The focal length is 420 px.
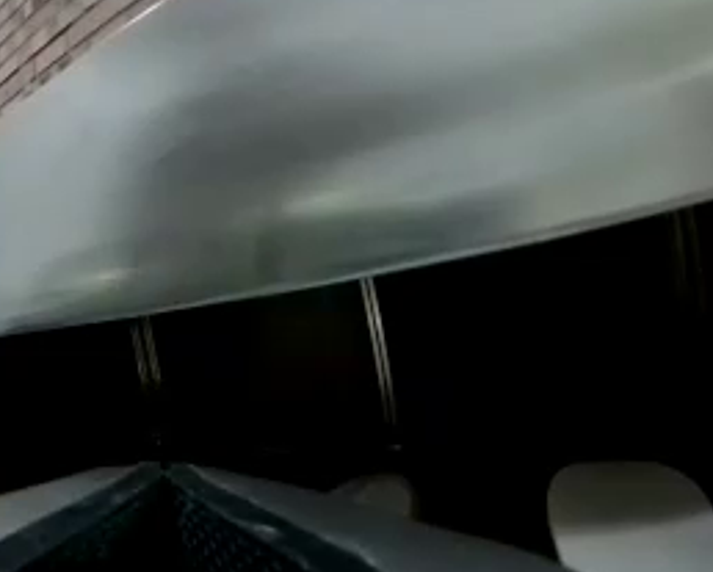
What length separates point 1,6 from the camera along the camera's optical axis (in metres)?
0.717

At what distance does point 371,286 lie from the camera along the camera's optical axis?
20.48 inches

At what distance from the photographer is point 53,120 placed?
9.0 cm

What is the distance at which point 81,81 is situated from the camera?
87 millimetres

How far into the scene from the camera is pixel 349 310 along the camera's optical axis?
532 mm

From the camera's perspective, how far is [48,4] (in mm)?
682

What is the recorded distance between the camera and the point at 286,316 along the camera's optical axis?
21.69 inches

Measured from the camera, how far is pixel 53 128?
0.090 meters

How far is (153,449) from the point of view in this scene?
607 mm

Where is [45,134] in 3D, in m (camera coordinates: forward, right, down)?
(0.091, -0.085, -0.045)
